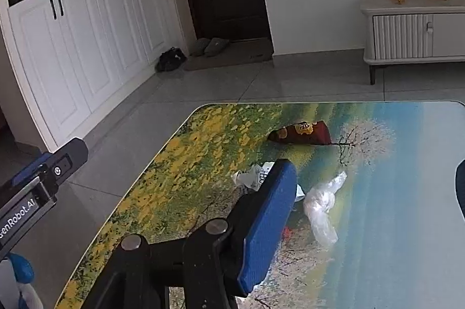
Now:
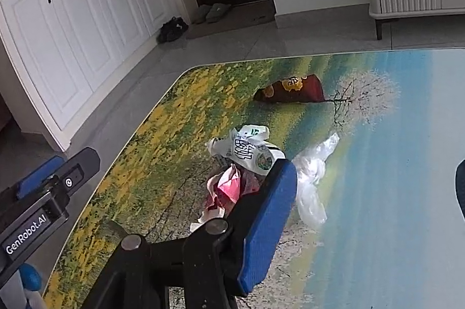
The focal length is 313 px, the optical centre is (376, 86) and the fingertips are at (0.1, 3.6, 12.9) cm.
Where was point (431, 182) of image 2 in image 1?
[425, 214]
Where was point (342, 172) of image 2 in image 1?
[348, 204]
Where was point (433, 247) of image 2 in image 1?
[425, 264]
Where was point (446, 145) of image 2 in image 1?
[436, 183]
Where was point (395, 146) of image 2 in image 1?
[392, 184]
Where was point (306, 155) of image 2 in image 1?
[319, 188]
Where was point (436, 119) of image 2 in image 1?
[426, 163]
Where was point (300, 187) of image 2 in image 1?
[314, 213]
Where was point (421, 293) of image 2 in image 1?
[416, 299]
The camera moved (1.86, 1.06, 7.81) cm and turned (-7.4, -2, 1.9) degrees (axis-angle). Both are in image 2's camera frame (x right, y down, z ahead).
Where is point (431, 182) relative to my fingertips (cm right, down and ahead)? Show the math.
Match in image 1: (425, 214)
Lens distortion: too large to triangulate
Estimated depth: about 30.8 cm
Right of the camera: about 5.7 cm
Down from the camera: about 10.0 cm
From the fingertips = (right, down, depth) - fingertips = (5.7, 10.0, 30.8) - (0.1, 3.6, 12.9) = (5.6, 6.4, 17.9) cm
Is that point where the fingertips would close? no
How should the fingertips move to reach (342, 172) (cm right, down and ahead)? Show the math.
Match in image 1: (348, 204)
Lens distortion: small
Corrected for the turn = (348, 204) rotated by (7.4, 2, -1.9) degrees = (363, 160)
Disparity in x = 363 - 342 = 21 px
Pixels from centre = 363 - 376 = -13 px
Depth = (focal length * move right - pixels from centre * move ahead) / disparity = (313 * 1.86 - (-13) * 7.81) / 21 = (582.18 - (-101.53)) / 21 = 683.71 / 21 = 32.6 cm
Right of the camera: about -3.6 cm
Down from the camera: about 9.4 cm
From the fingertips = (right, down, depth) - fingertips = (-3.6, 9.4, 32.6) - (0.1, 3.6, 12.9) = (-3.7, 5.8, 19.7) cm
Is that point where the fingertips would close? no
